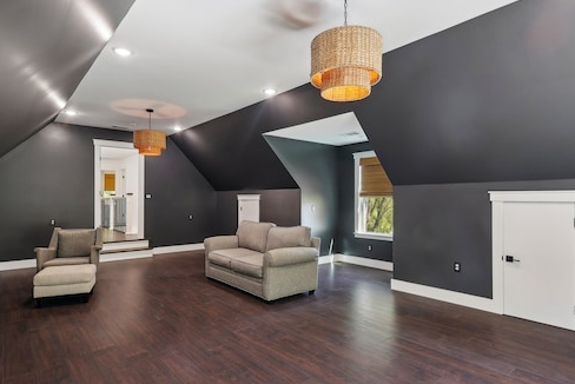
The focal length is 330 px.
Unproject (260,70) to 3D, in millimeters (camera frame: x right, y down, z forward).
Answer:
(-325, -1465, 4030)

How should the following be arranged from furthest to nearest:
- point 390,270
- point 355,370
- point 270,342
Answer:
point 390,270 → point 270,342 → point 355,370

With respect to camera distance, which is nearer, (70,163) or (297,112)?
(297,112)

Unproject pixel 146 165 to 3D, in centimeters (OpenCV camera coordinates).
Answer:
(-334, -63, 781)

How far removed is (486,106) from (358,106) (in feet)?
4.67

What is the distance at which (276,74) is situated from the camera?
4.19m

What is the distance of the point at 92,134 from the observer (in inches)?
275

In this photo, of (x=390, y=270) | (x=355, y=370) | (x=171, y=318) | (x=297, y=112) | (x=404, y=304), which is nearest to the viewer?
(x=355, y=370)

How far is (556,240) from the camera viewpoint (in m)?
3.65

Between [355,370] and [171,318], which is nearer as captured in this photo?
[355,370]

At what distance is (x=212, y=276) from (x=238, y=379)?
3.00 meters

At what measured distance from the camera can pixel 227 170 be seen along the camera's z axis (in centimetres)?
771

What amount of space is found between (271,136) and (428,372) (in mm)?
4473

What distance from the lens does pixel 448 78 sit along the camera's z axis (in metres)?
3.40

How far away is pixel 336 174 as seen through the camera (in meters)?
7.18

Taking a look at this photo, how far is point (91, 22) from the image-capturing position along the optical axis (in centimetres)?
243

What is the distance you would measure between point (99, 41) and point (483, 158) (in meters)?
4.17

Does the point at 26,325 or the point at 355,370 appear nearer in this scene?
the point at 355,370

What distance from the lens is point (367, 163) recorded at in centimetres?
671

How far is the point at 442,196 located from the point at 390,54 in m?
2.04

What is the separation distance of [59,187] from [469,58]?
7223 millimetres

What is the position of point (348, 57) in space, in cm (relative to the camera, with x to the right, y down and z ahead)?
(38, -84, 211)

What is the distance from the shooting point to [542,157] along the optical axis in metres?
3.51
